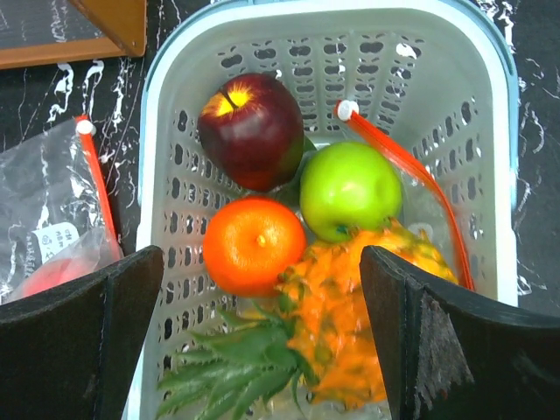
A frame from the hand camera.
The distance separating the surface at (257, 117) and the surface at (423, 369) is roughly 6 in.
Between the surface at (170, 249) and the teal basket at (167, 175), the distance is 2 in.
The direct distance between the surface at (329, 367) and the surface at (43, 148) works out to 16 in.
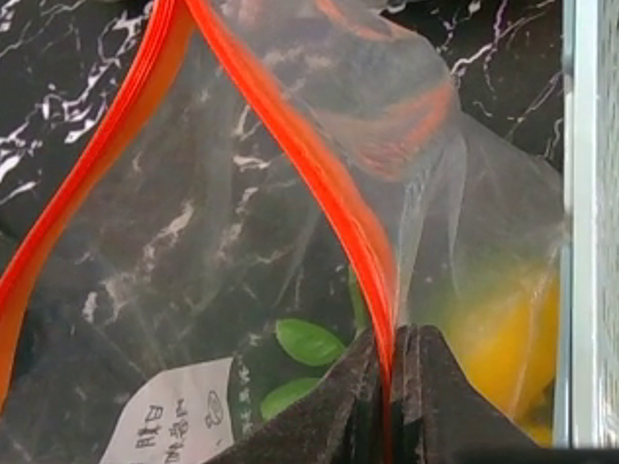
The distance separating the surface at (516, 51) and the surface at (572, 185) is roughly 9 in.
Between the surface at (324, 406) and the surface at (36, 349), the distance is 16 in.
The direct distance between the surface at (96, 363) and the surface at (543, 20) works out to 12 in.
